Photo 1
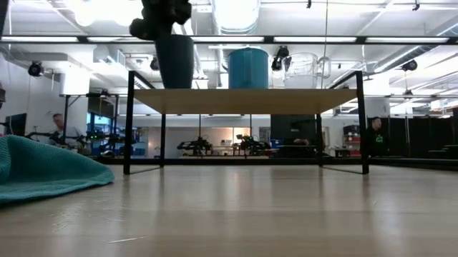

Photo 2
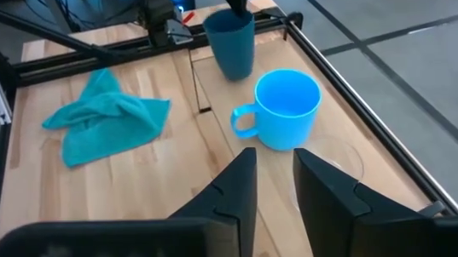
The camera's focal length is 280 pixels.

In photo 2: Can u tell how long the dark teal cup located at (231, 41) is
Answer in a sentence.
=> I make the dark teal cup located at (231, 41) about 11.5 cm.
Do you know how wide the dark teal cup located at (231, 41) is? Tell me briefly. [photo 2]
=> Close to 7.0 cm.
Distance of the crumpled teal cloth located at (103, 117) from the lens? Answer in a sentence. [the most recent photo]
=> The crumpled teal cloth located at (103, 117) sits about 60.9 cm away.
